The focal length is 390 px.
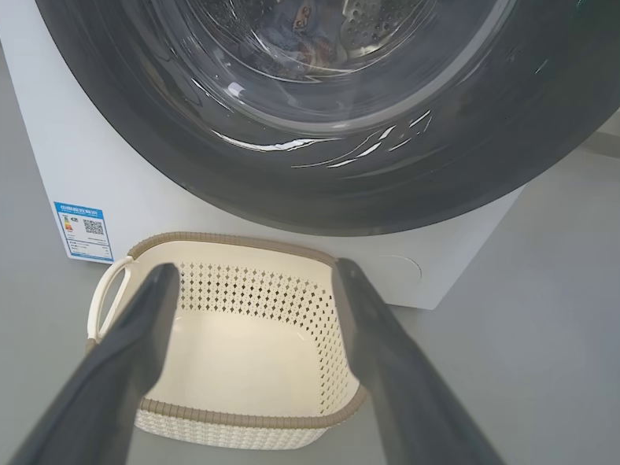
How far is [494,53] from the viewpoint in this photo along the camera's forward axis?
321mm

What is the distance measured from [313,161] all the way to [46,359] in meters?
0.408

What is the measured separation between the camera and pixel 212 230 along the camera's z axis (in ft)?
1.633

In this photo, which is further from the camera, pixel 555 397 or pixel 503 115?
pixel 555 397

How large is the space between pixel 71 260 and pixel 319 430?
1.452ft

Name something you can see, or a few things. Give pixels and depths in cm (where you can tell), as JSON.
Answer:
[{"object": "blue label sticker", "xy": [84, 231], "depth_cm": 49.9}, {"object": "washing machine door", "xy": [470, 127], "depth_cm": 35.5}, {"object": "clothes", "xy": [305, 27]}]

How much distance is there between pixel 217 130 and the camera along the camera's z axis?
372 mm

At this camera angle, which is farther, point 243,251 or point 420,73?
point 243,251

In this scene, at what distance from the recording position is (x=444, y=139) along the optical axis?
0.365 m

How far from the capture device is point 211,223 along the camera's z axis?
1.597 feet

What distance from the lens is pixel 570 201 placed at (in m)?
1.007

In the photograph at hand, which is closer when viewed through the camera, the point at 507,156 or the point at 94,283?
the point at 507,156

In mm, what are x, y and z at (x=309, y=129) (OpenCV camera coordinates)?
(0, -104, 386)

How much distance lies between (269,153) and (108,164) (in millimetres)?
196

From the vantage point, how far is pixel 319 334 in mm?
541

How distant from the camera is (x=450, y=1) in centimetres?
32.6

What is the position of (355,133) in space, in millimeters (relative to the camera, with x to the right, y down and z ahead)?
(44, -96, 375)

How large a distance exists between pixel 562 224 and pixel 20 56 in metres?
1.037
